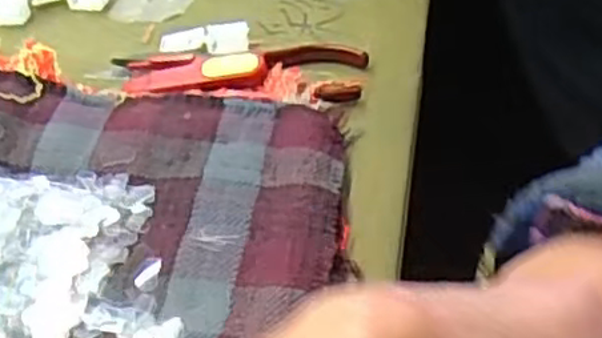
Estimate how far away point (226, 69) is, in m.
0.48
